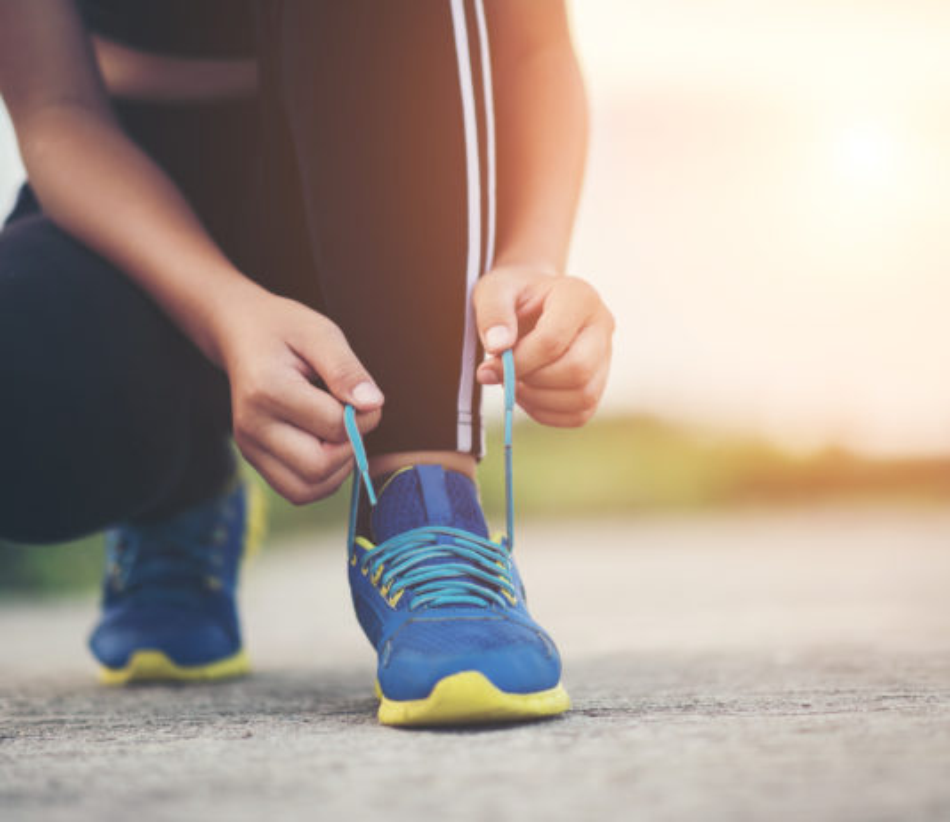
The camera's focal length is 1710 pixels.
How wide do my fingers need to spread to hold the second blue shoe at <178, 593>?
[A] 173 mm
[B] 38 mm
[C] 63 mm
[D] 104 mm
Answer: D
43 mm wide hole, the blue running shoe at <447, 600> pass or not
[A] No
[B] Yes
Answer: A
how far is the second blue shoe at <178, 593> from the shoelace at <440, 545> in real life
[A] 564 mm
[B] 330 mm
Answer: B
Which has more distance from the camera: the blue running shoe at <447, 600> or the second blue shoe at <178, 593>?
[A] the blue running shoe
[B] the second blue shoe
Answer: B
